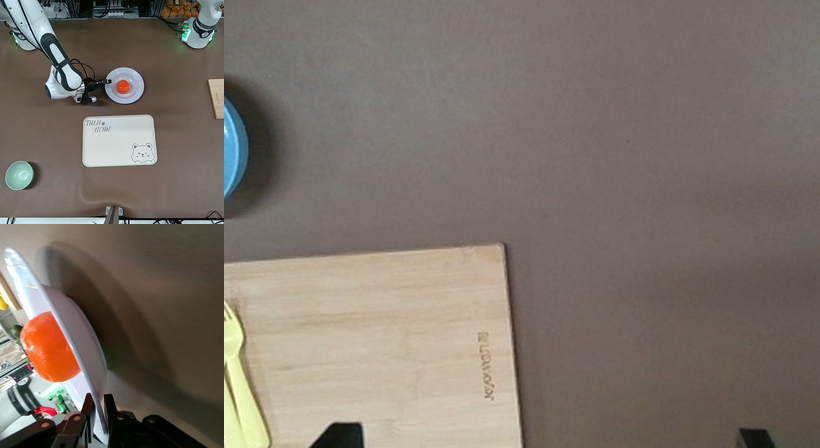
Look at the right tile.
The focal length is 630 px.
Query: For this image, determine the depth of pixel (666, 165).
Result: 23.2 inches or so.
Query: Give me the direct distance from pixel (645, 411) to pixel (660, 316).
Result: Roughly 3.9 inches.
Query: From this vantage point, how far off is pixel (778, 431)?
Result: It's roughly 24.3 inches from the lens.
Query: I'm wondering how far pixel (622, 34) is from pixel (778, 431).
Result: Roughly 16.6 inches.
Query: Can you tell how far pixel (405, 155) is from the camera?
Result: Its depth is about 24.1 inches.
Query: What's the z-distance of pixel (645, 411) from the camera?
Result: It's about 24.7 inches away.
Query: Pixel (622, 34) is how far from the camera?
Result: The camera is 22.7 inches from pixel (622, 34).
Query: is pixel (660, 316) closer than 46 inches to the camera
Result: yes
